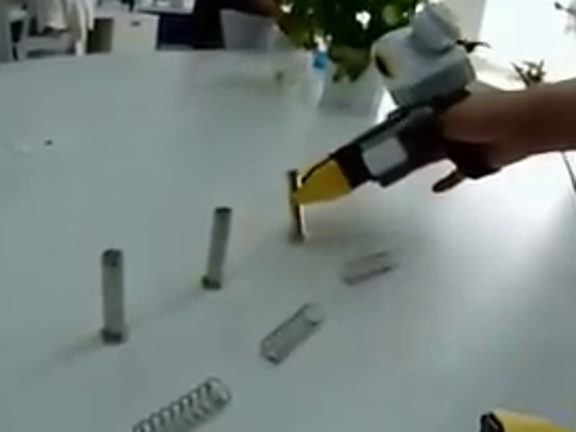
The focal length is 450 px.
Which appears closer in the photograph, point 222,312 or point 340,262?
point 222,312

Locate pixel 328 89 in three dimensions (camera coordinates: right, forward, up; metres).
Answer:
(0.087, 0.907, 0.264)

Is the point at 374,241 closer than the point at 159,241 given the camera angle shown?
No

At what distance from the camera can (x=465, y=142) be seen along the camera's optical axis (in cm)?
33.9

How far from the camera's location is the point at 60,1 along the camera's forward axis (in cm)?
231.0

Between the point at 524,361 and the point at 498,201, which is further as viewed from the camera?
the point at 498,201

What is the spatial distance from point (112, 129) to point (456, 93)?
0.427 m

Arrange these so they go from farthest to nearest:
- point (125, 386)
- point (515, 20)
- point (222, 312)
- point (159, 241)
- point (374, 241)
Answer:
point (515, 20) → point (374, 241) → point (159, 241) → point (222, 312) → point (125, 386)

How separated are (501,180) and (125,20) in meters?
2.978

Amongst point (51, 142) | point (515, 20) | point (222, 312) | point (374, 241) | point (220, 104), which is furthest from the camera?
point (515, 20)

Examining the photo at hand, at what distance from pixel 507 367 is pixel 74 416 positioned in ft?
0.895

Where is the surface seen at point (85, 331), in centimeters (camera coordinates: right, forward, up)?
(-11.6, 23.5, -6.8)

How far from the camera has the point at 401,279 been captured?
35.7cm

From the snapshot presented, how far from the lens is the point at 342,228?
416 millimetres

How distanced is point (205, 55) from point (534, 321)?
3.973ft

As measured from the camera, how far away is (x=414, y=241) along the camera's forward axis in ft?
1.384

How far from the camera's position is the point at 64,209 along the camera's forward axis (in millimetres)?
349

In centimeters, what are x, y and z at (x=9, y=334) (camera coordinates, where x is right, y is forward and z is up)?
(-15.9, 21.5, -7.0)

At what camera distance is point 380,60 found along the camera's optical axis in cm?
35.1

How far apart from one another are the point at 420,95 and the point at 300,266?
0.163 meters

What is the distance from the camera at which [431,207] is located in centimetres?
50.4

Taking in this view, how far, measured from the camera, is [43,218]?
13.06 inches

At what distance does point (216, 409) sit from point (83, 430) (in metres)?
0.068
